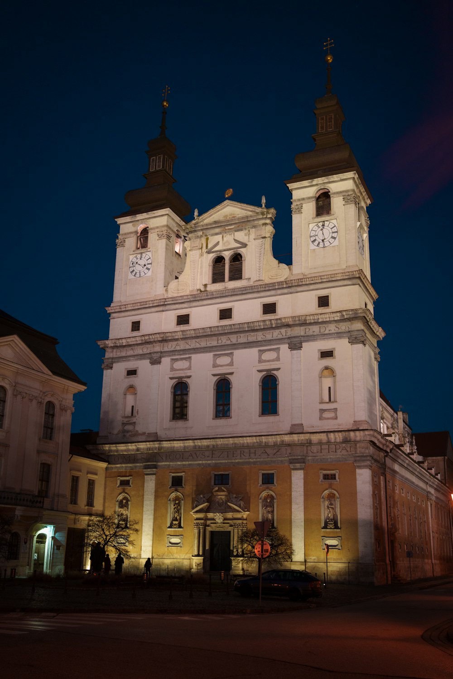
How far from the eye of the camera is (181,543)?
151 feet

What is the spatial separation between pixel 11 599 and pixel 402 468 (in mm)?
36745

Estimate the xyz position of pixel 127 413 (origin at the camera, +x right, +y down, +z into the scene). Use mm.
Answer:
(-7178, 5338, 50875)

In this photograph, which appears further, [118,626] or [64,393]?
[64,393]

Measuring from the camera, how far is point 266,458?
44.7 m

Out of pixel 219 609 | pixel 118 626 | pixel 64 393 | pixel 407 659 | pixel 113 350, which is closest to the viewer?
pixel 407 659

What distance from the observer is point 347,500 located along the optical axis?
4209cm

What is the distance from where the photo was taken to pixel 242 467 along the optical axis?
149ft

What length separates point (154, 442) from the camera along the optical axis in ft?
159

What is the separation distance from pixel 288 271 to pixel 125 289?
13.5 m

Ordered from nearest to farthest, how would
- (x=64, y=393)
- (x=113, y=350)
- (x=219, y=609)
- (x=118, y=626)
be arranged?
(x=118, y=626)
(x=219, y=609)
(x=64, y=393)
(x=113, y=350)

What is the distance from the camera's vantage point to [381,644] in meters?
14.3

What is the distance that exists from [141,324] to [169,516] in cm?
1436

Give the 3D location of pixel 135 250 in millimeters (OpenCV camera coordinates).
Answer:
(-7184, -7042, 55219)

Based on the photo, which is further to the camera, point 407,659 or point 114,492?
point 114,492

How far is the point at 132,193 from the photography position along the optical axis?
57500mm

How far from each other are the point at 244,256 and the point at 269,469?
50.4ft

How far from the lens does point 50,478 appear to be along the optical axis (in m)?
42.2

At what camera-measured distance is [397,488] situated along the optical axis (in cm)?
5169

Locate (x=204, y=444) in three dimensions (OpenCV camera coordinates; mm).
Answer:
(-1501, 7051, 46969)

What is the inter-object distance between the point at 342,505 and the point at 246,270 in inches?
697

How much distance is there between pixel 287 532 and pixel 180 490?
26.8 ft

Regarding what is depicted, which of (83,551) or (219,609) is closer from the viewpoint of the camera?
(219,609)
